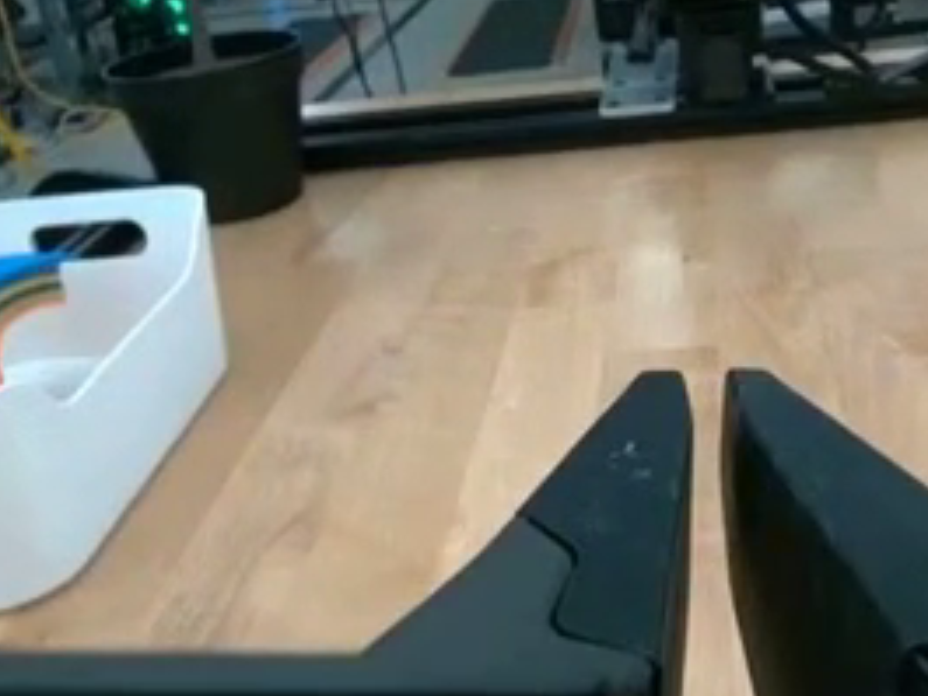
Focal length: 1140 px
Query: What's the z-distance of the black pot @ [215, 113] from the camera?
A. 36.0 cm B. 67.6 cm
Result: B
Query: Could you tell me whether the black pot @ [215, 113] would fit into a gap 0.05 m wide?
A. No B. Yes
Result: A
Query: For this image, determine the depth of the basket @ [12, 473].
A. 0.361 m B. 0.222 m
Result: A
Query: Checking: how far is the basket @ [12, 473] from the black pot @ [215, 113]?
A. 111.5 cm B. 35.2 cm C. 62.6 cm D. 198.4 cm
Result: B
